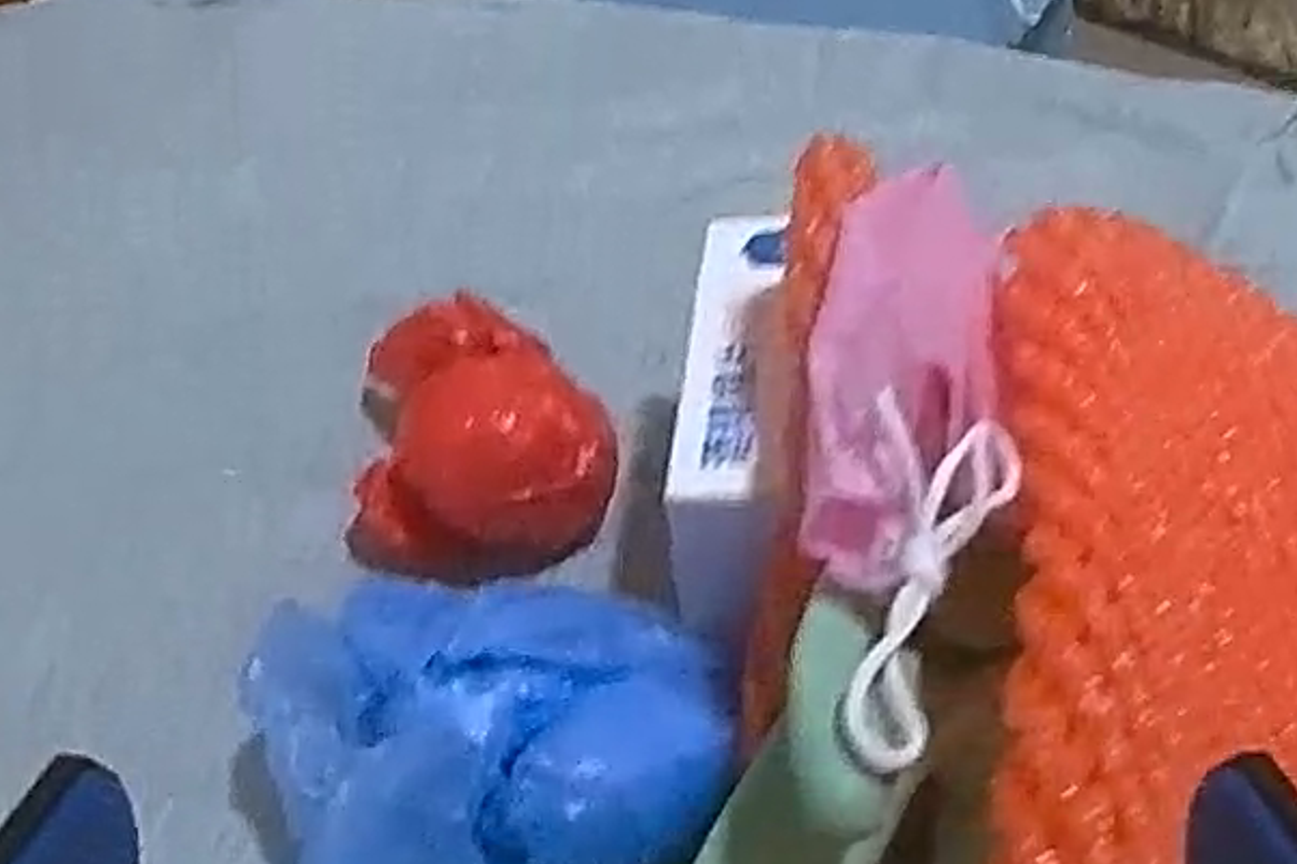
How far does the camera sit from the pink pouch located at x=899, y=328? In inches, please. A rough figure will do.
It's roughly 8in from the lens.
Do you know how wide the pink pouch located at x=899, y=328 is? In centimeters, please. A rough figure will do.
My estimate is 3cm.
